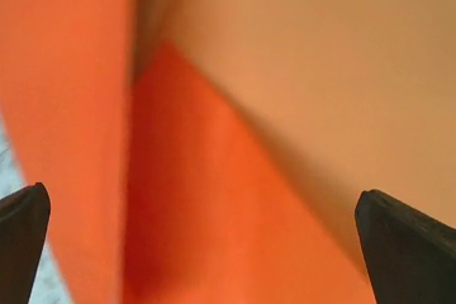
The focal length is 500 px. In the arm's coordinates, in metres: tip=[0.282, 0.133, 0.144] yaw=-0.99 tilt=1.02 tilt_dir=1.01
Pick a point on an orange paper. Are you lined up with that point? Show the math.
Orange paper: at (191, 256)
Spot straight below the gripper: (347, 175)
Offset right in the picture ≈ -0.091 m
Offset up in the picture ≈ -0.051 m
Picture right, in the arm's axes = (cos(yaw), sin(yaw)) = (cos(-0.99), sin(-0.99)) = (0.549, -0.836)
Picture up, in the arm's axes = (-sin(yaw), cos(yaw)) = (0.836, 0.549)
Move = offset right × picture right + offset up × picture up = -0.091 × (0.549, -0.836) + (-0.051) × (0.836, 0.549) = (-0.093, 0.048) m
Goal = tip + move = (0.282, 0.133) + (-0.093, 0.048) = (0.189, 0.181) m
Length of the move = √((-0.093)² + 0.048²) = 0.105 m
Lined up (within 0.02 m)? 0.105 ≥ 0.02, so no
